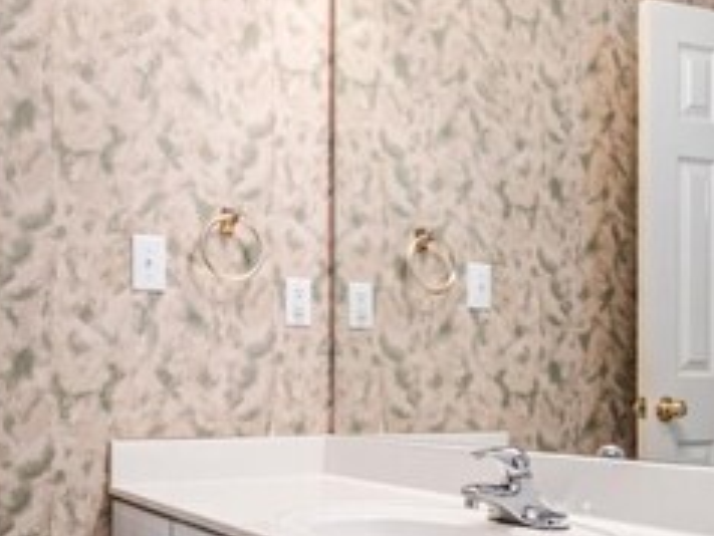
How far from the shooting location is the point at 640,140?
1.50 meters

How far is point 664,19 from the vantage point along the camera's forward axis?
4.74ft

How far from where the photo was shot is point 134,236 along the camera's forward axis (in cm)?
188

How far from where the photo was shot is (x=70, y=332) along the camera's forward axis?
5.82 ft

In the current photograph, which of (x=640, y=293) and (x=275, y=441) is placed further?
(x=275, y=441)

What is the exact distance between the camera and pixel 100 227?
1844 millimetres

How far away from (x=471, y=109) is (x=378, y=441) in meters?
0.71

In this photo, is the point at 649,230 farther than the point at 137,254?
No

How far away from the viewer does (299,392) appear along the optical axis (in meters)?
2.07

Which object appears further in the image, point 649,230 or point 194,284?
point 194,284

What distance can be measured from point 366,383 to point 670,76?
2.98ft

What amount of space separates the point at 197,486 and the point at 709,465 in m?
0.99

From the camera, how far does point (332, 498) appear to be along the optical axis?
5.45 feet

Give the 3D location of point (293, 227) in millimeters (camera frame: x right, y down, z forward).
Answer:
(-161, -87, 2119)

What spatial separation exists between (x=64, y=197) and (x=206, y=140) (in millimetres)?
362

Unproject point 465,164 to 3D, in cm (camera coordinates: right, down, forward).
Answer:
(21, -20, 187)

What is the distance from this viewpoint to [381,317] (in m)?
2.02

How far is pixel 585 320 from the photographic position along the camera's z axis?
1.54 metres

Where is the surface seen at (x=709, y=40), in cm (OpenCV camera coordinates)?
(49, -31, 138)

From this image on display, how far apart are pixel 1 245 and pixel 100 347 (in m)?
0.29

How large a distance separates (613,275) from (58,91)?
116 cm
